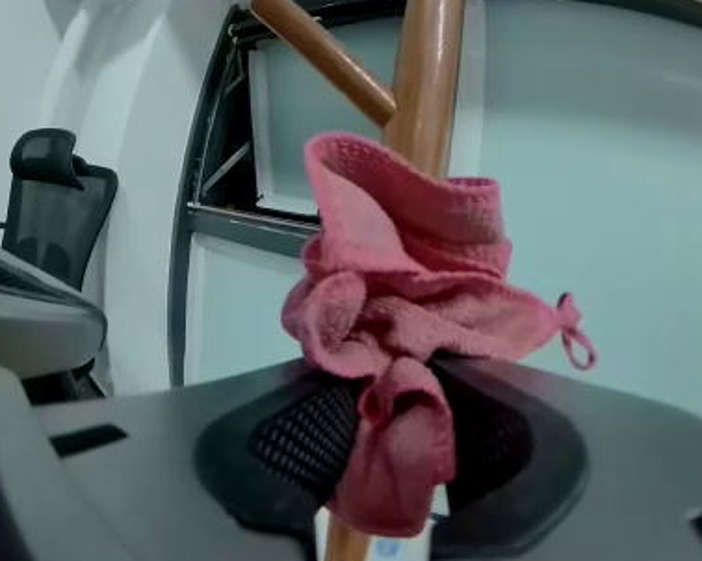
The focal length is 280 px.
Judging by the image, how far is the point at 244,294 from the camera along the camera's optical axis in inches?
36.54

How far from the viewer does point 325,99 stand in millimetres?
817

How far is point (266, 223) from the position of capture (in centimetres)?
78.3

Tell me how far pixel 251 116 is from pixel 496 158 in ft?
3.07

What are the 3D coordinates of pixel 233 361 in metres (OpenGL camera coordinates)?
(-0.423, -0.298, -1.007)

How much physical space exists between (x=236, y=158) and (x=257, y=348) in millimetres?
707

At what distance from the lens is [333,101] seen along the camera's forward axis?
803 millimetres

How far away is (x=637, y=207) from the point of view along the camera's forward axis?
0.43 meters

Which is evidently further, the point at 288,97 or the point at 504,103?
the point at 288,97

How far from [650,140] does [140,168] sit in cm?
144.6

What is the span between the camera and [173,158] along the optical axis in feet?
2.75

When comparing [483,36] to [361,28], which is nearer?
[483,36]

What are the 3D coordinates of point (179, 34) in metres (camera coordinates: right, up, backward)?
(-0.623, 0.770, -0.649)

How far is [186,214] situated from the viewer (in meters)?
0.93

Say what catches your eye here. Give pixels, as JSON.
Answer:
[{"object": "slim brown pole", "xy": [431, 23]}, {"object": "cloth", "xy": [403, 283]}]

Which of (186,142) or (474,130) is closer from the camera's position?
(474,130)

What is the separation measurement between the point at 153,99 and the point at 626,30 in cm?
142.7

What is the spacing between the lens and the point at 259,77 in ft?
2.93
